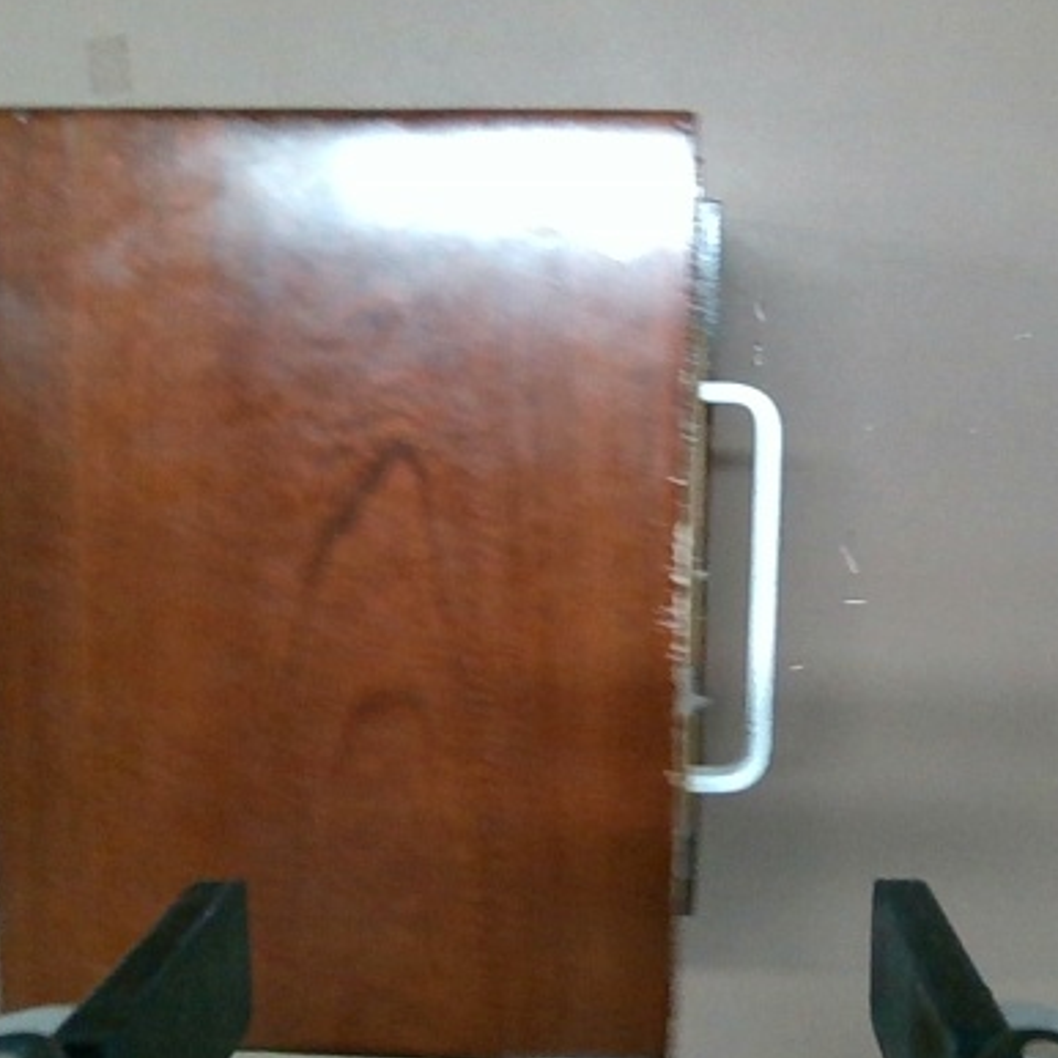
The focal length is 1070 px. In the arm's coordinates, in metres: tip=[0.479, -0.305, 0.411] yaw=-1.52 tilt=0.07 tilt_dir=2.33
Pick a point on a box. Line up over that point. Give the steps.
Box: at (333, 579)
Going straight down, the gripper lands at: (631, 603)
Gap right in the image ≈ -0.105 m
Gap up in the image ≈ 0.008 m
Image right, in the arm's axes = (cos(yaw), sin(yaw)) = (cos(-1.52), sin(-1.52)) = (0.051, -0.999)
Image up, in the arm's axes = (-sin(yaw), cos(yaw)) = (0.999, 0.051)
Move = gap right * image right + gap up * image up = -0.105 * (0.051, -0.999) + 0.008 * (0.999, 0.051) = (0.003, 0.105) m
Target = tip + move = (0.479, -0.305) + (0.003, 0.105) = (0.482, -0.200) m
Length of the move = sqrt(0.003^2 + 0.105^2) = 0.105 m
Lined up already (within 0.02 m)? 0.105 >= 0.02, so no
